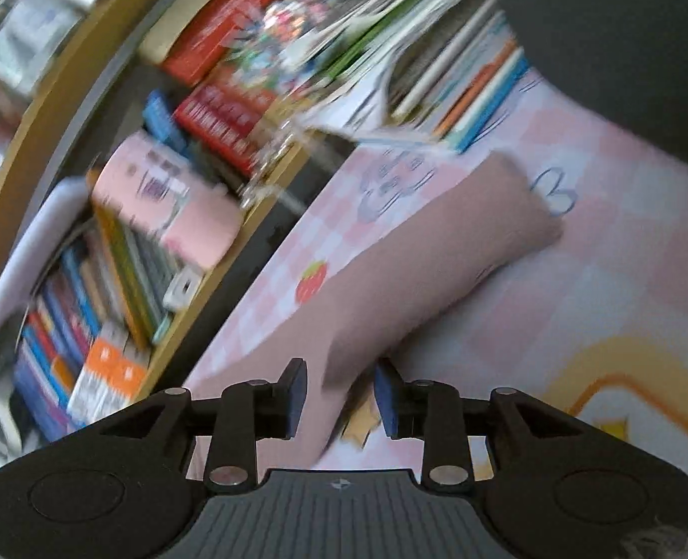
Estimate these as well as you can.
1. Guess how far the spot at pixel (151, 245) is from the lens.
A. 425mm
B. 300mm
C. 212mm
A.
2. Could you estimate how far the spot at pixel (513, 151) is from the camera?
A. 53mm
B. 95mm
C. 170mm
C.
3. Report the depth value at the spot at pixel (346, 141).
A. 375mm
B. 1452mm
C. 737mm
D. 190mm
A.
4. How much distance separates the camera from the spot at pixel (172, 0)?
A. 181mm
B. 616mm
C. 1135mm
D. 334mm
D.
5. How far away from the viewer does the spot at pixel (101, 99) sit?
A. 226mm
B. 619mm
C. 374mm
C.
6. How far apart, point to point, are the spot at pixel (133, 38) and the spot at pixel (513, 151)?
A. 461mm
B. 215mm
A.
